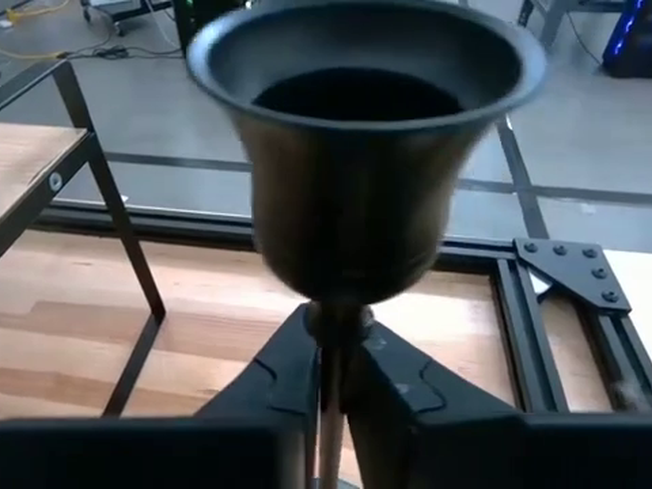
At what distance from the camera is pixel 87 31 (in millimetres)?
3057

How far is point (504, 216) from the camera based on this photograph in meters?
1.762

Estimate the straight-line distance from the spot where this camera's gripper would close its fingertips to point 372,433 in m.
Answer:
0.037

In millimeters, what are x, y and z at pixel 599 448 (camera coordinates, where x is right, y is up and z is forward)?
(22, -17, 37)

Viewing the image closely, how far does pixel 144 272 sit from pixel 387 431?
9.50 inches

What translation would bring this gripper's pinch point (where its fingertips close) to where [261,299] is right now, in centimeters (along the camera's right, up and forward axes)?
(-5.0, -2.2, 21.0)

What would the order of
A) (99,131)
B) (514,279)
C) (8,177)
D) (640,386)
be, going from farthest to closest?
1. (99,131)
2. (514,279)
3. (640,386)
4. (8,177)

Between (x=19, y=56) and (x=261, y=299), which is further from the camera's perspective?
(x=19, y=56)

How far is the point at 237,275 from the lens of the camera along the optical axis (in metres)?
0.334

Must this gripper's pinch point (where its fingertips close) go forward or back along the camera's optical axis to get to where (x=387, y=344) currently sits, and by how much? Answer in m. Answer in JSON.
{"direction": "back", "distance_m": 0.027}

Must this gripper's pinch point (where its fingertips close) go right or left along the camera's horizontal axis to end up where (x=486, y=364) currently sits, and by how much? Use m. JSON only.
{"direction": "right", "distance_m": 0.100}

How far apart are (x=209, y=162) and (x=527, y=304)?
181.4 cm

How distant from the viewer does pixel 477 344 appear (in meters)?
0.301

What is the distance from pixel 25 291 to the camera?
0.313 metres

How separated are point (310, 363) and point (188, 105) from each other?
8.193ft

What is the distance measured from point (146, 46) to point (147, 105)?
2.786 ft

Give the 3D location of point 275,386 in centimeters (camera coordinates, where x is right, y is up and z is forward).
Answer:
(-0.8, -2.1, 6.5)

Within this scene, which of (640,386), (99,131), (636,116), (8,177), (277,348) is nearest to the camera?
(277,348)

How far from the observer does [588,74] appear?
9.014 feet

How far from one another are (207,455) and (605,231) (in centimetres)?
199.4

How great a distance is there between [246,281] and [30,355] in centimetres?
15.4

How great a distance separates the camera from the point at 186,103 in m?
2.340

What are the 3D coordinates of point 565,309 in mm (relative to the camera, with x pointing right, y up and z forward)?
(165, -45, 315)

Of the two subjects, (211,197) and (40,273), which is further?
(211,197)

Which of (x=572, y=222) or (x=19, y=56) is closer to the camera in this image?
(x=572, y=222)

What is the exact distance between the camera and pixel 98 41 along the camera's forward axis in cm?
291.6

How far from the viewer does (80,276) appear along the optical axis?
0.327 m
